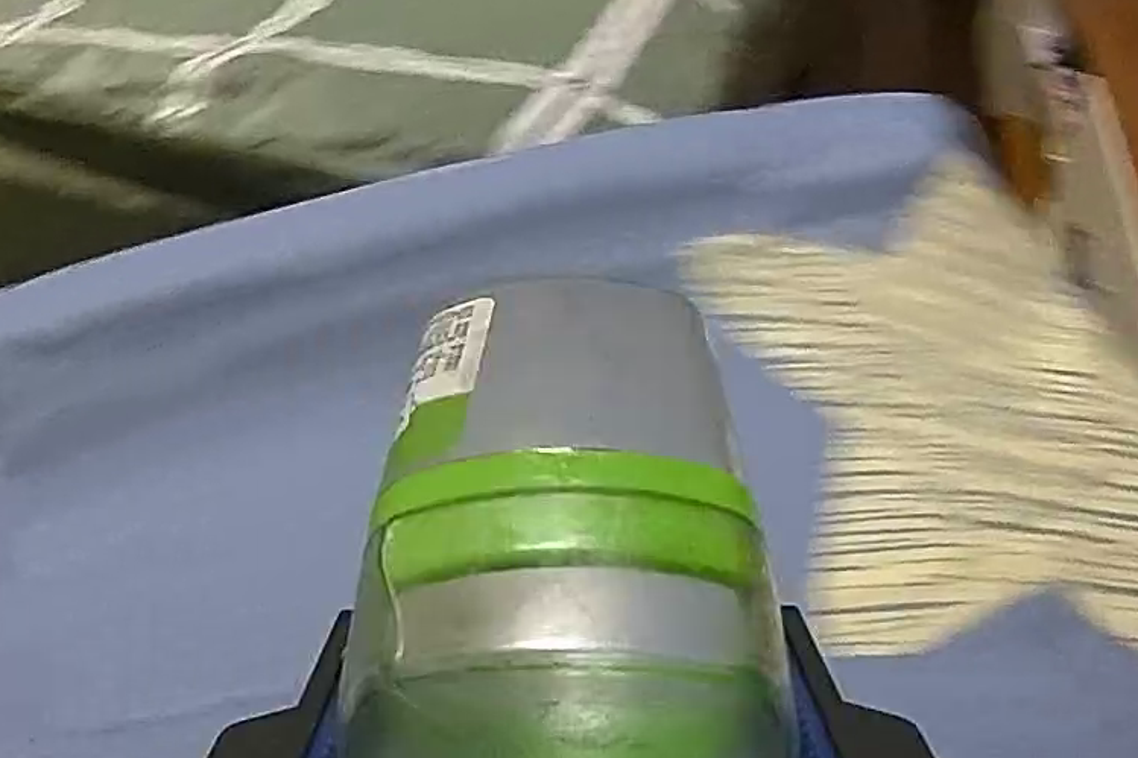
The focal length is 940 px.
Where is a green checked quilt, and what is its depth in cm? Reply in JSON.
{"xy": [146, 9], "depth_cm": 91.0}
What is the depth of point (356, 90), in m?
0.73
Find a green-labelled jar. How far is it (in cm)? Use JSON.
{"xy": [567, 688], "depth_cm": 8.2}
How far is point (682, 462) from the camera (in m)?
0.10
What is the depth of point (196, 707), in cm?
20.9
